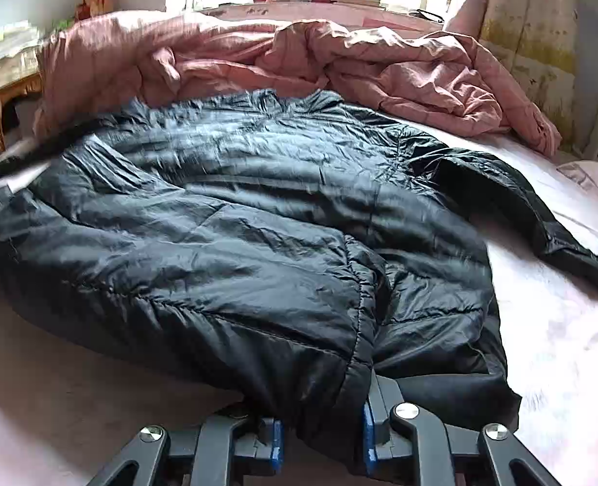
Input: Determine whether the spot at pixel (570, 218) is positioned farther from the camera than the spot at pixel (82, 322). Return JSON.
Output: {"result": true}
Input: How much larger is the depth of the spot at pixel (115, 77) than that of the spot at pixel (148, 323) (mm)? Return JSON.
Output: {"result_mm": 429}
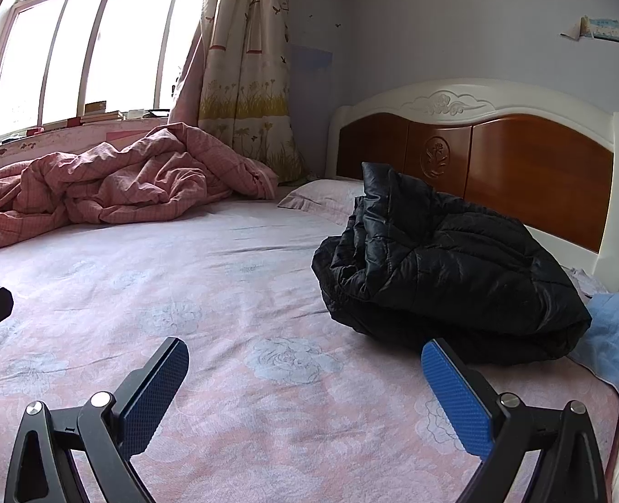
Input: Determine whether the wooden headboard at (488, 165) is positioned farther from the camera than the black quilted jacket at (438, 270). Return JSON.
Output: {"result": true}
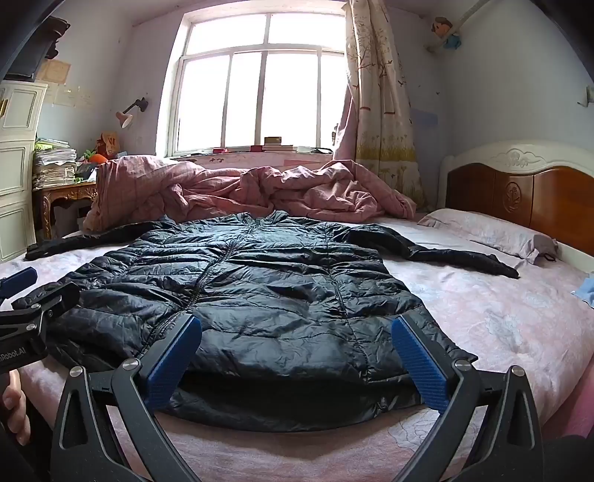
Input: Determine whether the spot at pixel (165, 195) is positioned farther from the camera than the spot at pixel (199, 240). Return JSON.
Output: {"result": true}
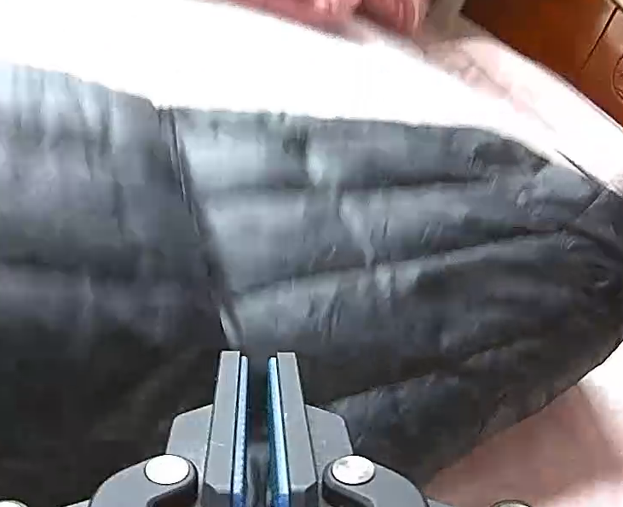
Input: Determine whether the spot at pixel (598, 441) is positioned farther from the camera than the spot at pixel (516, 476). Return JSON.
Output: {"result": true}
